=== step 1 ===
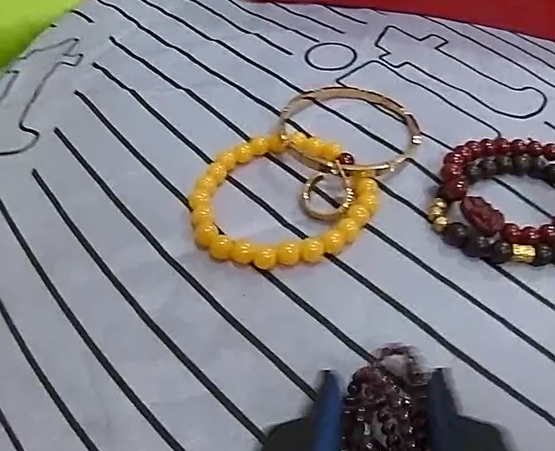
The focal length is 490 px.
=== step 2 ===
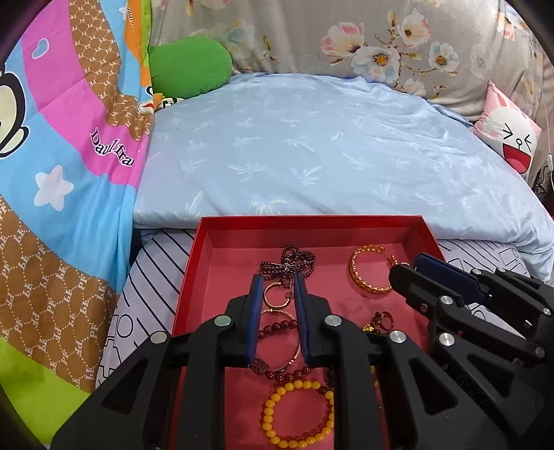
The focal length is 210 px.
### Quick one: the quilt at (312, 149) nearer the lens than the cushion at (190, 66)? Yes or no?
Yes

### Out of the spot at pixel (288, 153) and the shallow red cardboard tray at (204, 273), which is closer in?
The shallow red cardboard tray at (204, 273)

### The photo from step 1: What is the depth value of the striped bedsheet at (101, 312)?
14.4 cm

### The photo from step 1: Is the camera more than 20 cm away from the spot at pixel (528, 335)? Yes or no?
No

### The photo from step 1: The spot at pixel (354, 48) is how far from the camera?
23.9 cm

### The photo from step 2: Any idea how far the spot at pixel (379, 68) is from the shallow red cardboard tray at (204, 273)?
99.7 cm

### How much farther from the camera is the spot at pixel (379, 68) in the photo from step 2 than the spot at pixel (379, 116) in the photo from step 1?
45.2 cm

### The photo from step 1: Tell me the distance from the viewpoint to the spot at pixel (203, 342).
13.8 cm

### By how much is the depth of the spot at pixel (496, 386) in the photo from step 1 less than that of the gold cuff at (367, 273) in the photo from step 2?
8.2 cm

